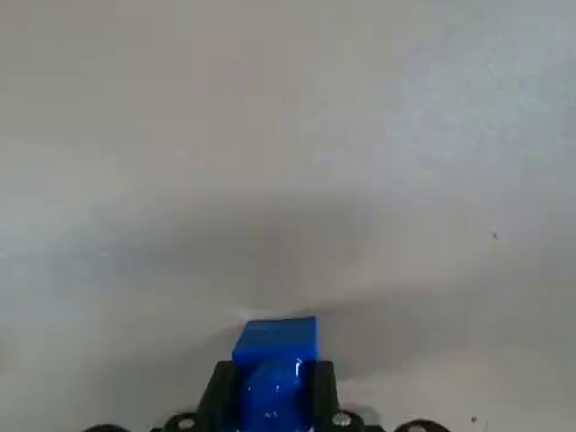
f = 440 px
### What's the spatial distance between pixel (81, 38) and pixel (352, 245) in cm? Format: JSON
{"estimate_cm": 14.5}

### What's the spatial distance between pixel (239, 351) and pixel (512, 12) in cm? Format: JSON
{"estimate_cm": 16.9}

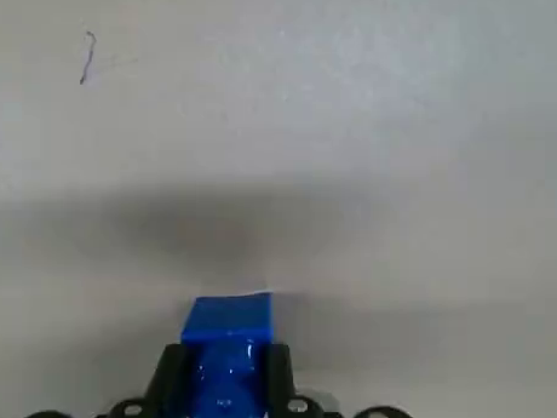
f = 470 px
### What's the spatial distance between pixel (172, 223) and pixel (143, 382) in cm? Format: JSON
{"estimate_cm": 6.8}

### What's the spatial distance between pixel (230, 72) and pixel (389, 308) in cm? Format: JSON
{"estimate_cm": 11.1}

